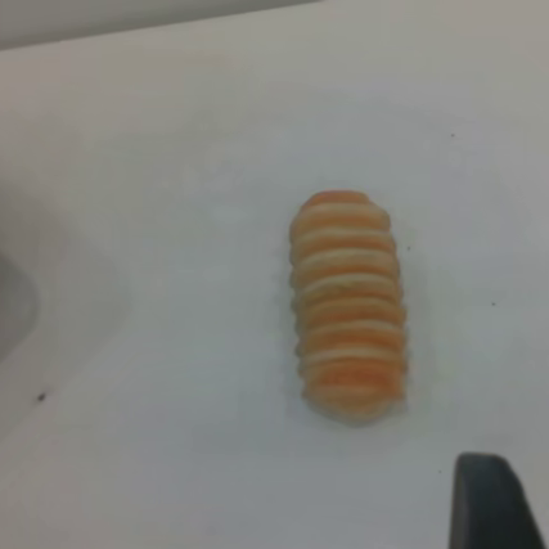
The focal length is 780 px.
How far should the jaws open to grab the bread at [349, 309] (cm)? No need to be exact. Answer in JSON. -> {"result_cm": 6}
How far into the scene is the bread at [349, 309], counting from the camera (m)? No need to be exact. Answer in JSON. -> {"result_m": 0.42}
